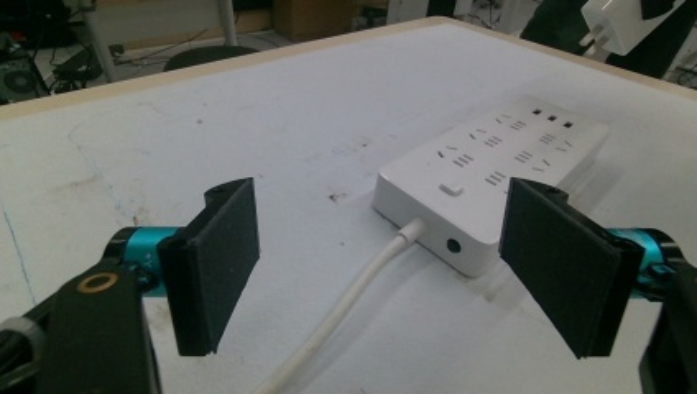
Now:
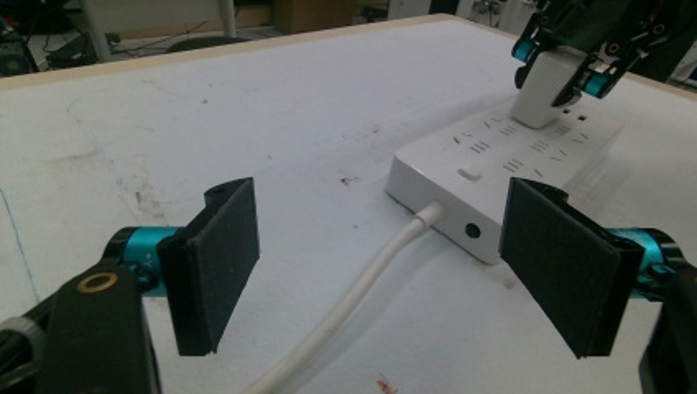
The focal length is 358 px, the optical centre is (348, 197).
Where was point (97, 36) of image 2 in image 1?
[101, 49]
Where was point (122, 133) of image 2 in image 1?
[120, 157]
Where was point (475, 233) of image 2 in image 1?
[456, 248]
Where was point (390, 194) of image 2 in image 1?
[376, 209]
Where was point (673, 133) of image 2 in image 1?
[664, 134]
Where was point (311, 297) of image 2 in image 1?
[297, 316]
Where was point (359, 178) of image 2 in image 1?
[346, 194]
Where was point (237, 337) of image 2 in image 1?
[227, 356]
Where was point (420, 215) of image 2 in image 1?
[402, 232]
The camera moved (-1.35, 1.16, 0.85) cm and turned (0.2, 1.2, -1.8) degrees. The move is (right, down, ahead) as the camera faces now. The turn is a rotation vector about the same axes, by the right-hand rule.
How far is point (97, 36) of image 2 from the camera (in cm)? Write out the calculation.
Same point in image 1: (101, 49)
Lens distortion: small
With the camera's turn undone = (101, 49) rotated by (-0.2, -1.2, 1.8) degrees = (95, 40)
Parallax in y = 40 - 36 = 4 px, too small to triangulate
Depth ~ 140.1 cm
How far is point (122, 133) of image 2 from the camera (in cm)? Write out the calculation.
Same point in image 1: (120, 157)
Lens distortion: small
With the camera's turn undone = (120, 157) rotated by (-0.2, -1.2, 1.8) degrees = (111, 150)
Parallax in y = 150 - 133 = 17 px
Pixels from centre = 150 - 197 = -47 px
Depth = (focal length * move down - pixels from centre * move ahead) / parallax = (358 * 1.16 - (-47) * 0.85) / 17 = (415.28 - (-39.95)) / 17 = 455.23 / 17 = 26.8 cm
